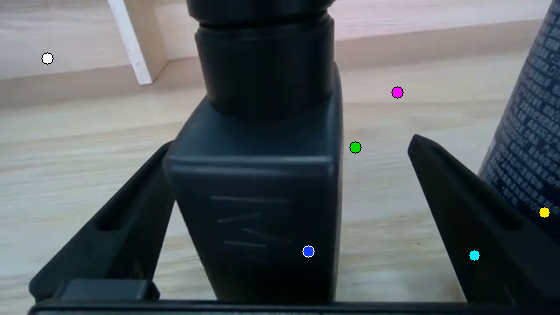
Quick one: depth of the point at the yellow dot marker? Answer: Approximately 8.1cm
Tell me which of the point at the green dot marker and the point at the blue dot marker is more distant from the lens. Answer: The point at the green dot marker
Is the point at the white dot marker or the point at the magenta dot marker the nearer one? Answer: The point at the magenta dot marker
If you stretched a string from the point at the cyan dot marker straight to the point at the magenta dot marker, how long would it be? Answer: Approximately 22.0cm
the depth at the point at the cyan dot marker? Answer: Approximately 8.0cm
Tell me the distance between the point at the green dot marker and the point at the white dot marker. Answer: Approximately 48.3cm
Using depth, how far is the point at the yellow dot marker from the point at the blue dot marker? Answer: Approximately 6.9cm
